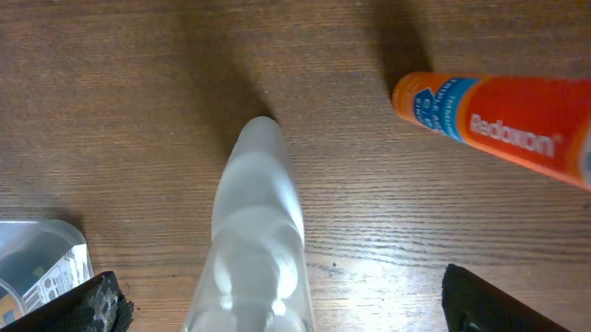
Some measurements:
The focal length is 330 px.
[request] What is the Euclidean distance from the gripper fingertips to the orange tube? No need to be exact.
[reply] Estimated at 89 millimetres.
